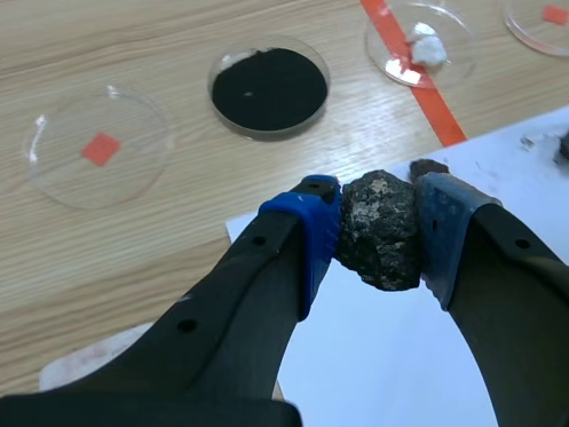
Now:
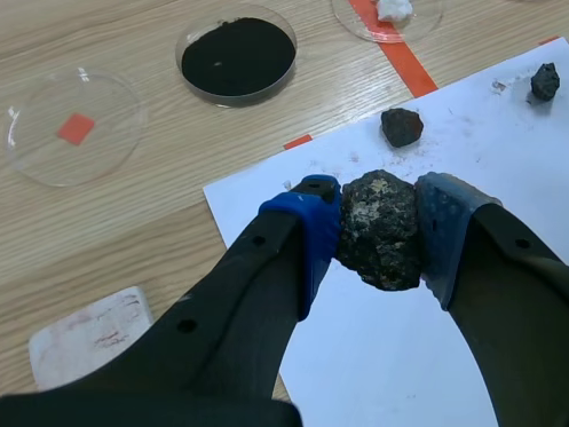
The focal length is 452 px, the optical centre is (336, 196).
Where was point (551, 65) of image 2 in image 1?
out of view
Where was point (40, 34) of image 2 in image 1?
[71, 46]
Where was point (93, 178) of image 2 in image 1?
[115, 202]
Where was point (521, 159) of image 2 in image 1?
[545, 220]
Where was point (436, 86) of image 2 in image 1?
[465, 137]
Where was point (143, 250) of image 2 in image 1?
[162, 283]
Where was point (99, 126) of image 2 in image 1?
[124, 148]
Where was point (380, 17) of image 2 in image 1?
[414, 61]
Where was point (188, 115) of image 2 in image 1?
[215, 144]
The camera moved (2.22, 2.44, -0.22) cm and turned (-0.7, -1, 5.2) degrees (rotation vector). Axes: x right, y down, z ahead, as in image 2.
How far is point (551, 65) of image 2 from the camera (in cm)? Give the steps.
In image 1: out of view, so can't triangulate
Depth by eye ≈ 31.5 cm
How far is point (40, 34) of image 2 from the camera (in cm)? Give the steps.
In image 1: (71, 46)
Lens distortion: small
Without the rotation = (71, 46) rotated by (0.7, 1, -5.2) degrees = (68, 66)
Parallax in y = 66 - 34 = 32 px
Pixels from centre = 66 - 196 = -130 px
Depth = (focal length * move down - pixels from centre * move ahead) / parallax = (452 * 2.44 - (-130) * (-0.22)) / 32 = (1102.88 - 28.6) / 32 = 1074.28 / 32 = 33.6 cm
